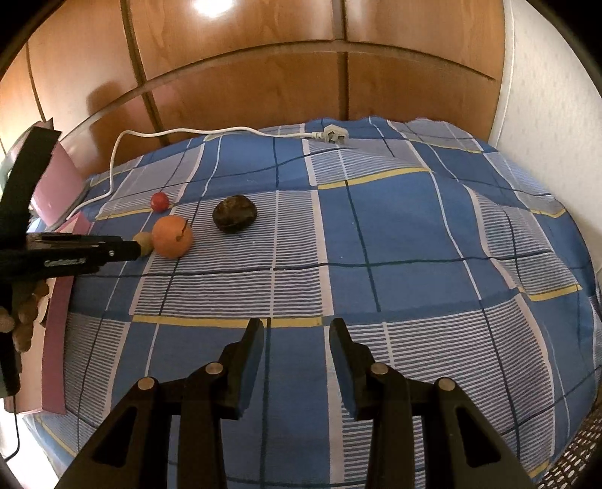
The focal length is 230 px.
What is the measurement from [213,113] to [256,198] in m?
0.27

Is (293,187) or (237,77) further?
(237,77)

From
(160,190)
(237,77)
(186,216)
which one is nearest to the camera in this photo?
(186,216)

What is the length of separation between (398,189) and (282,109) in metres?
0.29

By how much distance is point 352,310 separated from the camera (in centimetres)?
15.5

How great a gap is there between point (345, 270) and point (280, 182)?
141mm

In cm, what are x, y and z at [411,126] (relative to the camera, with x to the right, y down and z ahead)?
(22.3, -26.3, 35.1)

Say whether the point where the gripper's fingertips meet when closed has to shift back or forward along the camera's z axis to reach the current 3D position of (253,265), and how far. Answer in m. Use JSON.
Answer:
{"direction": "forward", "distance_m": 0.057}

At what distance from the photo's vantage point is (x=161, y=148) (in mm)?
377

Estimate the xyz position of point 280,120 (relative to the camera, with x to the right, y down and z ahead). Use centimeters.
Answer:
(-2.9, -27.3, 38.2)

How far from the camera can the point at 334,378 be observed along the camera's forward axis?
4.97 inches

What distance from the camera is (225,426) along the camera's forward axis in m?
0.11

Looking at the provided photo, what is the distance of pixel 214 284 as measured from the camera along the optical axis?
17.9 centimetres

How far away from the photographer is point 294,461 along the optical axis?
9.5 cm

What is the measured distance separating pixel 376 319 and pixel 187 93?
47.8cm

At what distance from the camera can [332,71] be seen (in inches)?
11.97

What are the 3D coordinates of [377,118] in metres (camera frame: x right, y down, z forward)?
(0.158, -0.282, 0.367)

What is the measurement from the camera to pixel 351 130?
0.34 m

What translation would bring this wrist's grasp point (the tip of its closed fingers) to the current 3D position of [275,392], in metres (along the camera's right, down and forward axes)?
(-0.013, 0.042, -0.005)

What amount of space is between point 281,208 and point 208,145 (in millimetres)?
211

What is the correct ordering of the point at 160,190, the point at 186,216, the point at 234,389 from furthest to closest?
the point at 160,190
the point at 186,216
the point at 234,389

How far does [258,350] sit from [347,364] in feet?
0.13

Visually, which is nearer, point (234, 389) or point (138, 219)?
point (234, 389)

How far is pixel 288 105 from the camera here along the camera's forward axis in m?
0.36

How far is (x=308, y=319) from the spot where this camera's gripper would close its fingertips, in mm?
26

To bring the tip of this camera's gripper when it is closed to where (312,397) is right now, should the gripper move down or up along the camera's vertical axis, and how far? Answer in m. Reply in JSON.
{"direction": "down", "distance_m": 0.043}

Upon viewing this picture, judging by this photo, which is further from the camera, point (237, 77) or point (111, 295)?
point (237, 77)
